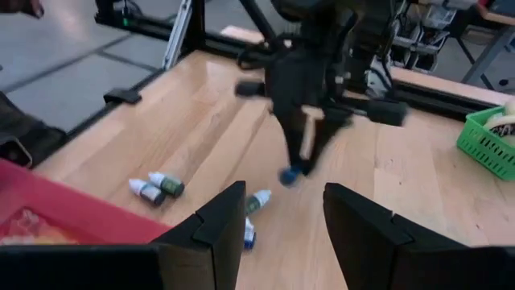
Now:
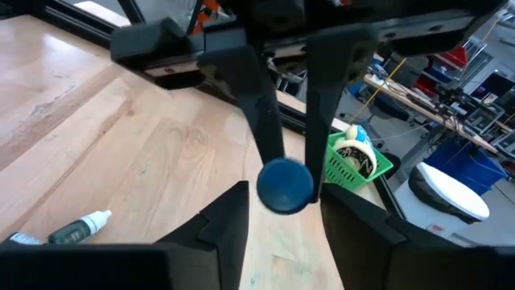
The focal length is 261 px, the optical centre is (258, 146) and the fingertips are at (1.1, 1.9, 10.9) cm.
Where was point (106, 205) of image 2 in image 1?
[267, 186]
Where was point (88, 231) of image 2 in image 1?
[259, 204]
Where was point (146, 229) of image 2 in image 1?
[296, 207]
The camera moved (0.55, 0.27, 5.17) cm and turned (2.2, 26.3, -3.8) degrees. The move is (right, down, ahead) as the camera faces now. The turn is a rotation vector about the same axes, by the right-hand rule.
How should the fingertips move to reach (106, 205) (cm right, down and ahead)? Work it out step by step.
Match in image 1: (267, 186)
Lens distortion: small
Corrected for the turn = (267, 186) rotated by (-2.2, -26.3, 3.8) degrees = (136, 197)
Parallax in x = 136 - 106 = 30 px
Pixels from centre = 136 - 258 = -122 px
Depth = (focal length × move right - pixels from centre × move ahead) / parallax = (261 × 0.55 - (-122) × 5.17) / 30 = (143.55 - (-630.74)) / 30 = 774.29 / 30 = 25.8 cm
Right of the camera ≈ -15.2 cm
Down from the camera ≈ 5.9 cm
Offset = (right, down, depth) - fingertips = (-15.2, 5.9, 25.8) - (1.1, 1.9, 10.9) = (-16.3, 4.0, 14.9) cm
Would closing now pinch that exact spot? no
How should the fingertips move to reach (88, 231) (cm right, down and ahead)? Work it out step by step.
Match in image 1: (259, 204)
Lens distortion: small
Corrected for the turn = (259, 204) rotated by (-2.2, -26.3, 3.8) degrees = (125, 218)
Parallax in x = 125 - 88 = 37 px
Pixels from centre = 125 - 258 = -133 px
Depth = (focal length × move right - pixels from centre × move ahead) / parallax = (261 × 0.55 - (-133) × 5.17) / 37 = (143.55 - (-687.61)) / 37 = 831.16 / 37 = 22.5 cm
Right of the camera ≈ -14.8 cm
Down from the camera ≈ 7.4 cm
Offset = (right, down, depth) - fingertips = (-14.8, 7.4, 22.5) - (1.1, 1.9, 10.9) = (-15.9, 5.5, 11.6) cm
Would closing now pinch that exact spot? no
